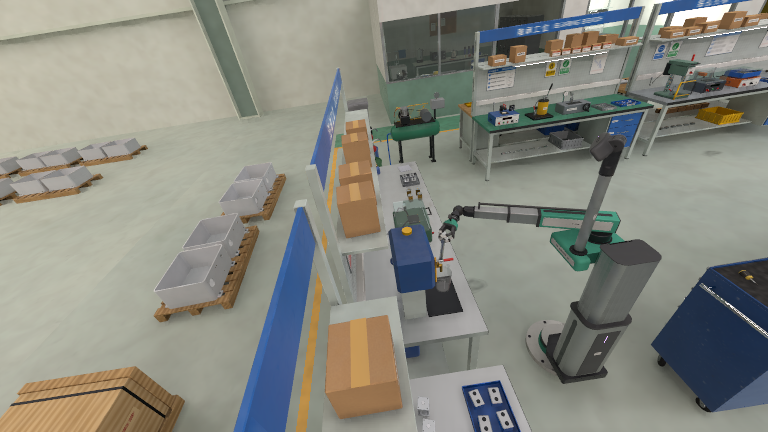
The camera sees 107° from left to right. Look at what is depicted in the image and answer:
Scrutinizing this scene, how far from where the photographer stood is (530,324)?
8.437 feet

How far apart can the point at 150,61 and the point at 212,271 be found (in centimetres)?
1021.3

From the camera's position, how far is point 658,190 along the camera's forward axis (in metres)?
3.88

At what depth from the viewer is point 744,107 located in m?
4.71

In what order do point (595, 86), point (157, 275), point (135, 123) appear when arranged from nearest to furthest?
1. point (157, 275)
2. point (595, 86)
3. point (135, 123)

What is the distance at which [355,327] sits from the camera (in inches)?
30.95

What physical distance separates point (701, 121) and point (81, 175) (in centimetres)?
1251.9

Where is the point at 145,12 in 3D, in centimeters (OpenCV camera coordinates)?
(-722.3, -616.3, 865.3)

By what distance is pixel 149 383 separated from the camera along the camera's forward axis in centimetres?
211.2

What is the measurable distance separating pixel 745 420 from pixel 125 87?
14.80 m

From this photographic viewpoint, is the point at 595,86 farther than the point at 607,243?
Yes

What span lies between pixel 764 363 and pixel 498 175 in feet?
11.63

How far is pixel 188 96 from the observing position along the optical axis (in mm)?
10061

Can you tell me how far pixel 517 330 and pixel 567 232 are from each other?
46.79 inches

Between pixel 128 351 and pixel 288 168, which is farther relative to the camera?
pixel 288 168

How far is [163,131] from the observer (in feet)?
33.14

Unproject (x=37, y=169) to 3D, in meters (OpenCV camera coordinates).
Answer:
(-9.612, -1.290, 7.927)

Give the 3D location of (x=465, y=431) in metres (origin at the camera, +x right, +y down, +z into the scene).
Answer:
(0.372, 0.982, 1.303)

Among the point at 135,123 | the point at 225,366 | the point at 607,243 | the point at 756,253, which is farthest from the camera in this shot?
the point at 135,123

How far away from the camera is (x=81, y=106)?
9940mm

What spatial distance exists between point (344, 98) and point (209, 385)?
3.02 metres

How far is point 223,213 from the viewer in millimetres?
4643

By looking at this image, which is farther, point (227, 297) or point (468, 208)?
point (227, 297)
